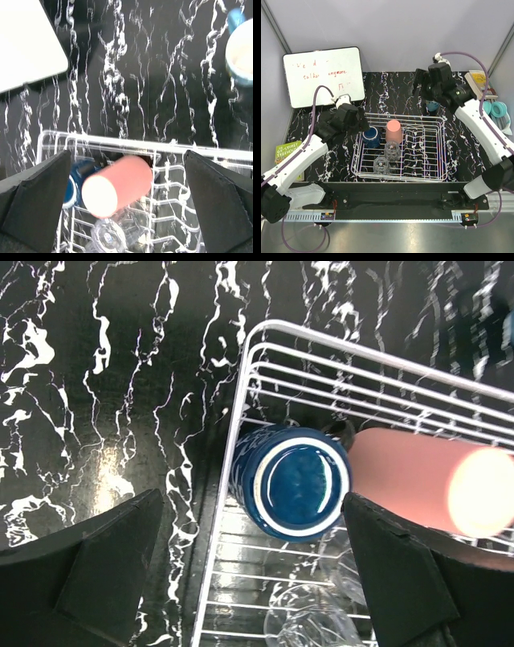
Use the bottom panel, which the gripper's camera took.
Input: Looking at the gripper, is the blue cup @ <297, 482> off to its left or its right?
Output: right
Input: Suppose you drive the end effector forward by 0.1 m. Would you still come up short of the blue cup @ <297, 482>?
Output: no
